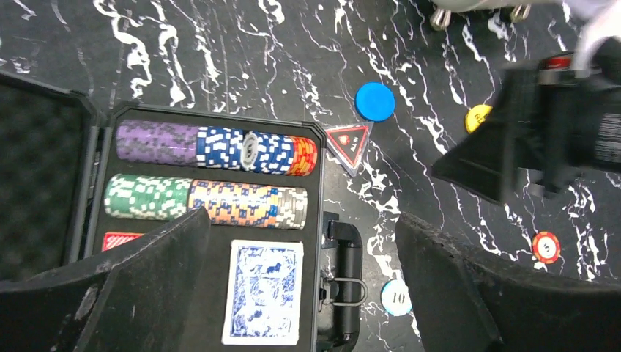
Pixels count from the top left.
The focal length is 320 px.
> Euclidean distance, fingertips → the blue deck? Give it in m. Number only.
0.162
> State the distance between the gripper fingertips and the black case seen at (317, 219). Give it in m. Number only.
0.160
